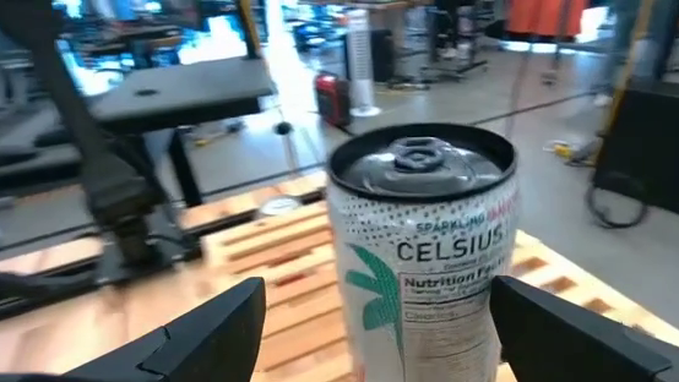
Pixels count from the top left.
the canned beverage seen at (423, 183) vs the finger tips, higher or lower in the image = higher
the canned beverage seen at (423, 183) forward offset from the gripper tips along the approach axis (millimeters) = 8
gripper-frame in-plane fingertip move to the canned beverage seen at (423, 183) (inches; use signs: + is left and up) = -0.4, 1.1
